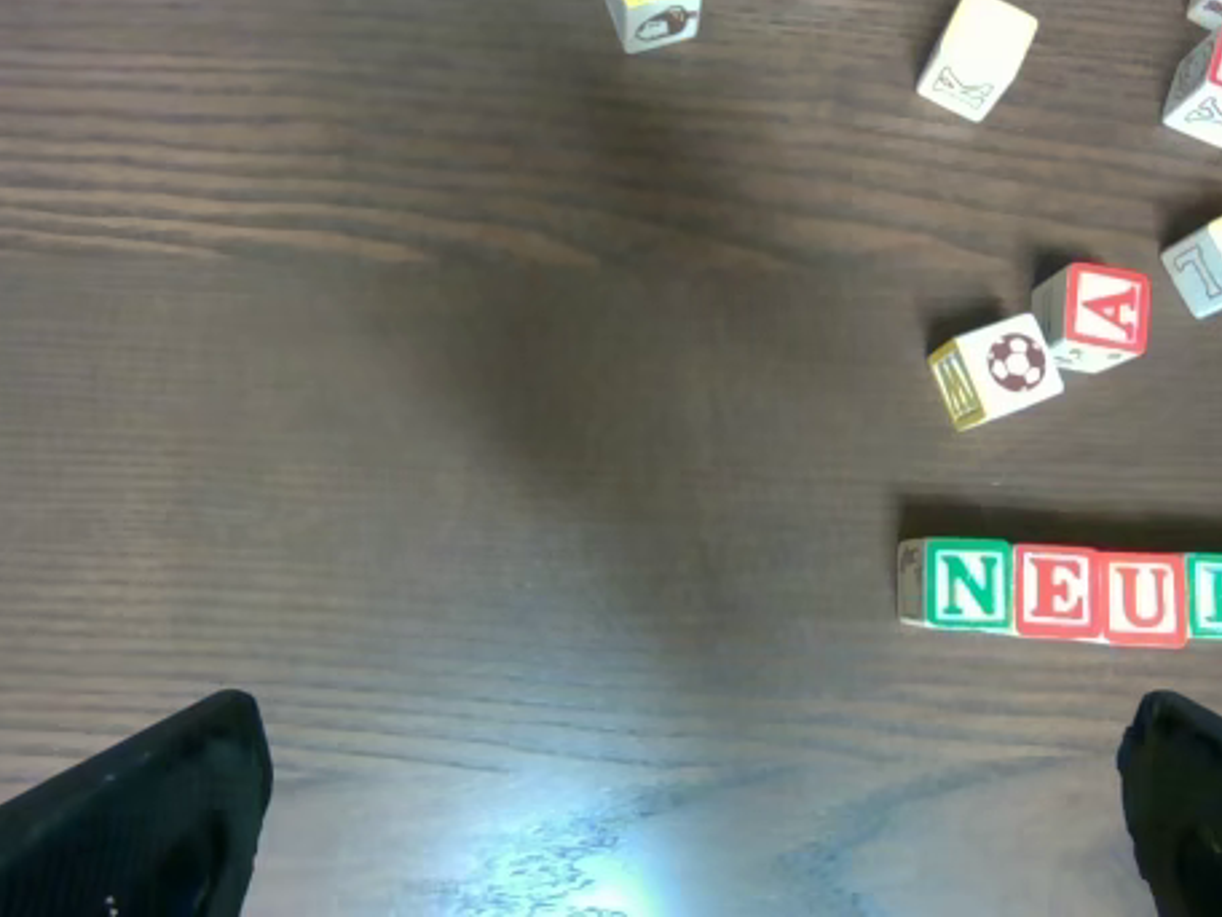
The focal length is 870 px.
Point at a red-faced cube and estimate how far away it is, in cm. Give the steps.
Pixel: (1094, 298)
Edges: (1092, 266), (1092, 371)
Size in the image = 371 - 266 = 105 px
True size ≈ 3.7 cm
Distance = focal length × true size / size in the image = 870 × 3.7 / 105 = 30.7 cm
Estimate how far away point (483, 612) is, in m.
0.30
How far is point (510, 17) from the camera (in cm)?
34.0
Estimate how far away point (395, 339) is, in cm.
31.6
